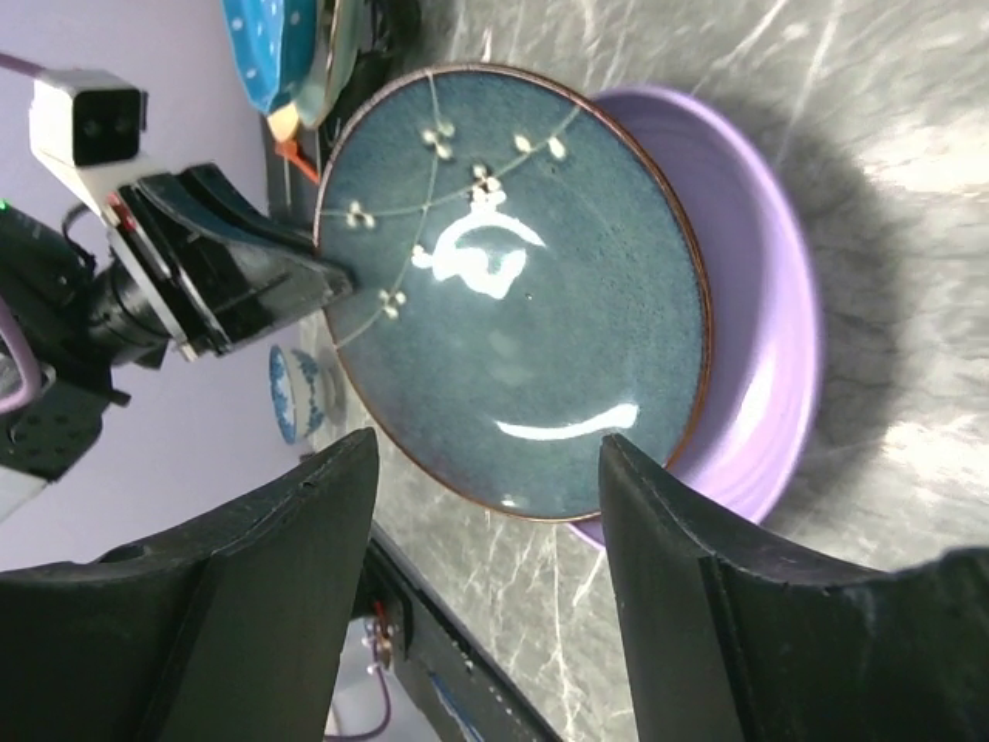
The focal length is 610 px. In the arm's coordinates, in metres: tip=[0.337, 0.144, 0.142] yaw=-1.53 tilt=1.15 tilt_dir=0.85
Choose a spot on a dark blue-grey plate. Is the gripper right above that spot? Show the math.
Dark blue-grey plate: pixel (527, 320)
Going straight down, the gripper lands at: (781, 386)
Gap right in the picture ≈ -0.099 m
Gap up in the picture ≈ 0.015 m
Picture right, in the arm's axes = (cos(yaw), sin(yaw)) = (cos(-1.53), sin(-1.53)) = (0.041, -0.999)
Picture up, in the arm's axes = (-sin(yaw), cos(yaw)) = (0.999, 0.041)
Move = gap right * picture right + gap up * picture up = -0.099 * (0.041, -0.999) + 0.015 * (0.999, 0.041) = (0.011, 0.100) m
New position = tip + move = (0.337, 0.144) + (0.011, 0.100) = (0.348, 0.244) m
Length of the move = sqrt(0.011^2 + 0.100^2) = 0.101 m
Lined up (within 0.02 m)? 0.101 >= 0.02, so no
